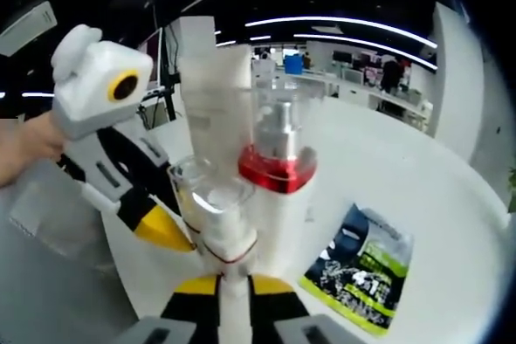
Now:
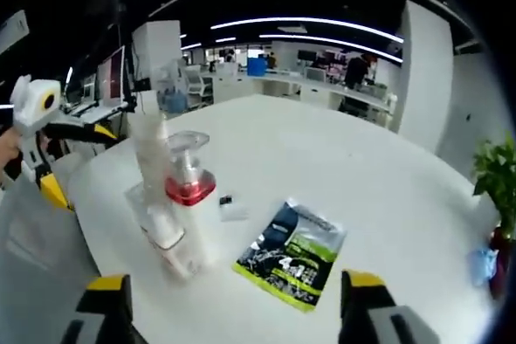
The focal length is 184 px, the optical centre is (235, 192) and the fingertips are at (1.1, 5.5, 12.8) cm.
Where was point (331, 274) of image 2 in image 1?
[404, 292]
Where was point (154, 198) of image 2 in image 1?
[217, 180]
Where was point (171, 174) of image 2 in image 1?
[253, 141]
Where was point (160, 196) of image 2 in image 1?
[225, 177]
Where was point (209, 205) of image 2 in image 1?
[304, 196]
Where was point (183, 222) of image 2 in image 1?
[259, 220]
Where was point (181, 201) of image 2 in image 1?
[270, 184]
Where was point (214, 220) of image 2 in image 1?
[299, 218]
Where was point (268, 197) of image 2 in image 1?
[333, 197]
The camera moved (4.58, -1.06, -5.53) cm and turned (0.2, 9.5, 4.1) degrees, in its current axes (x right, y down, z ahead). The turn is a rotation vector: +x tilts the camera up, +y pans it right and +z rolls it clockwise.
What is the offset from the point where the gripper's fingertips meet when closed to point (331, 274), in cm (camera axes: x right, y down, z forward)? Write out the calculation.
Same point in image 1: (404, 292)
Lens distortion: too large to triangulate
Depth by eye ~ 20.2 cm
Right of the camera ~ 12.7 cm
Down from the camera ~ 10.9 cm
Offset = (right, down, depth) - fingertips = (12.7, 10.9, 20.2) - (1.1, 5.5, 12.8) = (11.6, 5.4, 7.4) cm
Between the fingers? no
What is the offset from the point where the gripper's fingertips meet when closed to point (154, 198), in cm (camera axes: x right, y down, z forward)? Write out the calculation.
Same point in image 1: (217, 180)
Lens distortion: too large to triangulate
Depth by eye ~ 15.2 cm
Right of the camera ~ -7.2 cm
Down from the camera ~ 0.5 cm
Offset = (right, down, depth) - fingertips = (-7.2, 0.5, 15.2) - (1.1, 5.5, 12.8) = (-8.3, -5.0, 2.4) cm
Between the fingers? no
